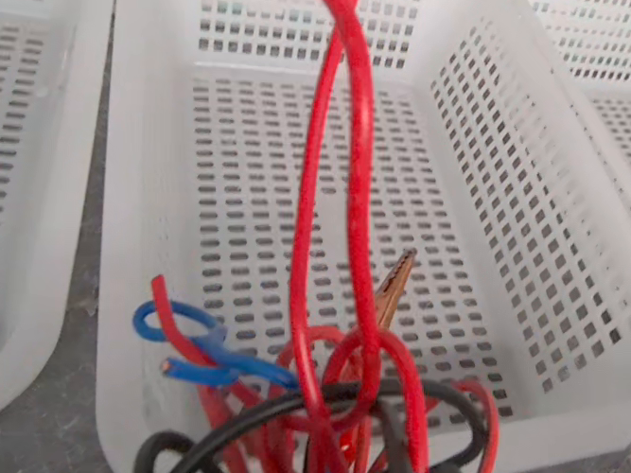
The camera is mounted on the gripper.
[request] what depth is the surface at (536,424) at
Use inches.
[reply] It's roughly 10.1 inches from the lens.
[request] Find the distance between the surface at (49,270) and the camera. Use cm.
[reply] Depth: 24.9 centimetres.
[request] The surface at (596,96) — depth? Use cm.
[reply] It's 57.0 centimetres away.
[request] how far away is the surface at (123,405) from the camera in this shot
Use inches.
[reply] Maybe 9.0 inches.
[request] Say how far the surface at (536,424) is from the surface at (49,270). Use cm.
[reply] Roughly 19.3 centimetres.
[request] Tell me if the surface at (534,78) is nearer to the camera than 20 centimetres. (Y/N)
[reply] N
